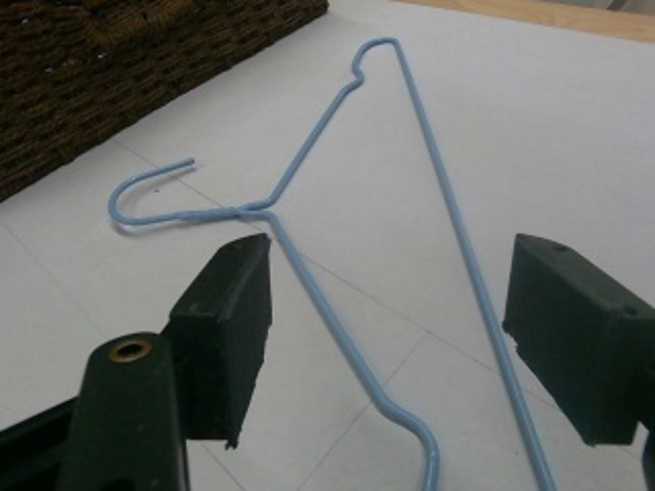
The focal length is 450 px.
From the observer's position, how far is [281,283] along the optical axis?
0.221 metres

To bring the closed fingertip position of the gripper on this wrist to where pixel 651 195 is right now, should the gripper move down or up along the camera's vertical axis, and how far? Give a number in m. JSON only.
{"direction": "up", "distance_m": 0.032}

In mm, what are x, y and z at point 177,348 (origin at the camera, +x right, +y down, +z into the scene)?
(-24, 16, 72)

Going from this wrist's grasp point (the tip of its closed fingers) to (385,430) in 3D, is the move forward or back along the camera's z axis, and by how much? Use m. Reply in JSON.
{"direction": "forward", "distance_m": 0.053}

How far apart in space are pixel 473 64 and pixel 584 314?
30.8 cm

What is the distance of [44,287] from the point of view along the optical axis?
24.6 cm

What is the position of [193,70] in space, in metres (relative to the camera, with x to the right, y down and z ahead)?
(-0.109, -0.144, 0.370)

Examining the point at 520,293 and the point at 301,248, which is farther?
the point at 301,248

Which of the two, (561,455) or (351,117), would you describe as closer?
(561,455)

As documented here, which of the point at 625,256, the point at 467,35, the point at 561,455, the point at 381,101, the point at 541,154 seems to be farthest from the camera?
the point at 467,35

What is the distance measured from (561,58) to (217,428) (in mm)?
355

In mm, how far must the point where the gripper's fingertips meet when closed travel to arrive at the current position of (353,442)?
84

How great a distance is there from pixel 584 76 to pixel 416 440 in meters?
0.277

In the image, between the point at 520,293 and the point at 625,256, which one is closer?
the point at 520,293

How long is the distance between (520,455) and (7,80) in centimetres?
34.4

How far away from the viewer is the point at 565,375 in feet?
0.263

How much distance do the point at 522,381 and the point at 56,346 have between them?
0.210m

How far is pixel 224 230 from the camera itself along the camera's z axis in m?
0.254

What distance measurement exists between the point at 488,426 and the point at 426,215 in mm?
112

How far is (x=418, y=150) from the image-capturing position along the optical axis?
0.898 ft

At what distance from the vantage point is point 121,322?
0.221m

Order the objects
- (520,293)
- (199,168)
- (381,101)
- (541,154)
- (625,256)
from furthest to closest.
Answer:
(381,101) > (199,168) > (541,154) > (625,256) > (520,293)

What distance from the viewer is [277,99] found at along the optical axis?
13.54 inches

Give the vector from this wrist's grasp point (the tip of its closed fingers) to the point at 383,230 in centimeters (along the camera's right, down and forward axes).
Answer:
(1.5, -1.4, 12.1)

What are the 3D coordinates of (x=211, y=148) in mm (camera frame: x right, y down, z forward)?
(-79, -67, 311)

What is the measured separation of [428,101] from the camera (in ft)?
1.015

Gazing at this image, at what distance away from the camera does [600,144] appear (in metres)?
0.250
